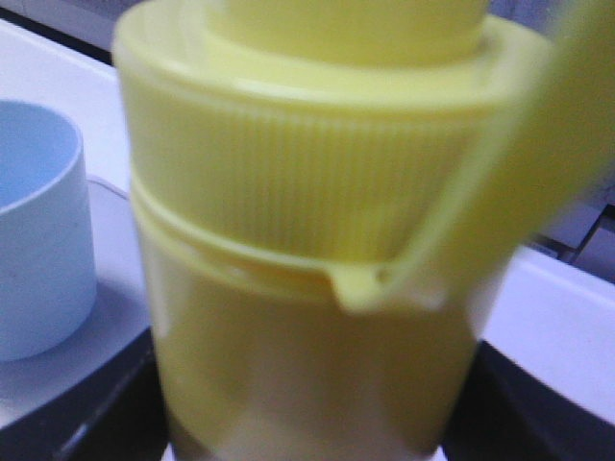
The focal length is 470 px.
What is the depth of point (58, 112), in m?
0.18
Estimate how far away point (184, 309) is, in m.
0.07
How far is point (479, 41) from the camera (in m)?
0.07
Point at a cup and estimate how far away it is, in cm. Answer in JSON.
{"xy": [38, 241], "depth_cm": 15.3}
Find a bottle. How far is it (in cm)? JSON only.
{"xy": [307, 241], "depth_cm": 5.7}
